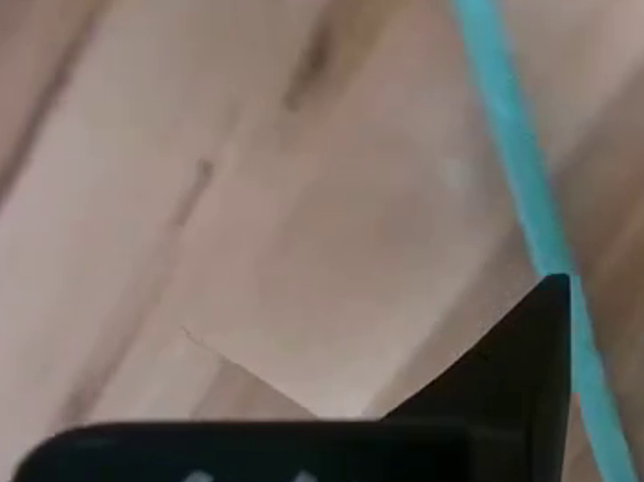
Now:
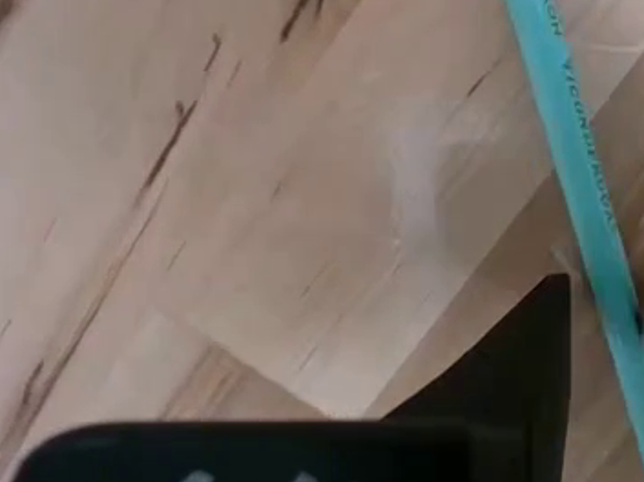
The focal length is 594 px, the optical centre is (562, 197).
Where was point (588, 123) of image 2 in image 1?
[547, 181]
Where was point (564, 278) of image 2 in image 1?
on the gripper
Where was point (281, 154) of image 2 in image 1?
[289, 201]
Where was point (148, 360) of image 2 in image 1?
[177, 372]
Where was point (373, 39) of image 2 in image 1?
[365, 106]
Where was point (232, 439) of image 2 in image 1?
on the gripper
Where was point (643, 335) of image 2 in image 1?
[597, 358]
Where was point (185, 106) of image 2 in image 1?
[207, 162]
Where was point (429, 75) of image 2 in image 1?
[413, 137]
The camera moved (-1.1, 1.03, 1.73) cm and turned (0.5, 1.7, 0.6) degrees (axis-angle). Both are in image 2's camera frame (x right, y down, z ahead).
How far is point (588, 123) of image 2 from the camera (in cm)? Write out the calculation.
In image 1: (547, 181)
Lens distortion: small
Corrected for the turn = (547, 181) rotated by (-0.5, -1.7, -0.6) degrees = (529, 186)
Parallax in y = 186 - 123 = 63 px
Pixels from centre = 186 - 197 = -11 px
Depth = (focal length · move down - pixels from centre · move ahead) / parallax = (594 · 1.03 - (-11) · 1.73) / 63 = (611.82 - (-19.03)) / 63 = 630.85 / 63 = 10.0 cm
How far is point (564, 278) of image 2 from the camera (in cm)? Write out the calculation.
In image 1: it moves with the camera, so can't triangulate
Estimated depth ≈ 10.1 cm
